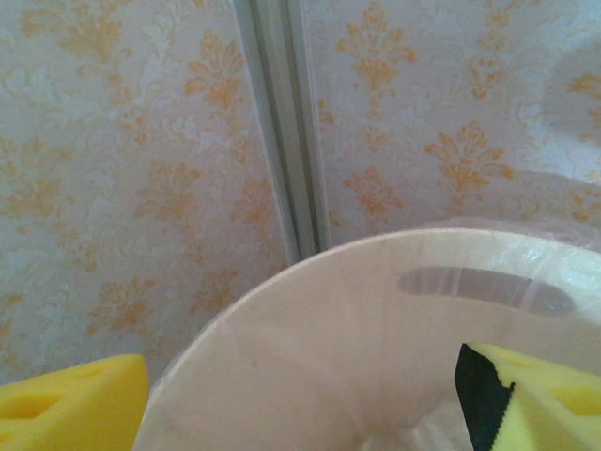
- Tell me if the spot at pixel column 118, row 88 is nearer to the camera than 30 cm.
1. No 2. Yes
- 2. Yes
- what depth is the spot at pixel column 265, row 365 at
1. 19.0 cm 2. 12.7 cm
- 1. 19.0 cm
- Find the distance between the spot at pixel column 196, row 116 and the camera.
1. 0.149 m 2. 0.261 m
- 2. 0.261 m
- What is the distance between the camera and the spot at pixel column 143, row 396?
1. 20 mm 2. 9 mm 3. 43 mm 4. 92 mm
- 4. 92 mm
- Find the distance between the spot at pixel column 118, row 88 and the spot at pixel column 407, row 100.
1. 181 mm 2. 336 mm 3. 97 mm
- 1. 181 mm
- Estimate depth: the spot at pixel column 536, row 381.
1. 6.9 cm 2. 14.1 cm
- 1. 6.9 cm
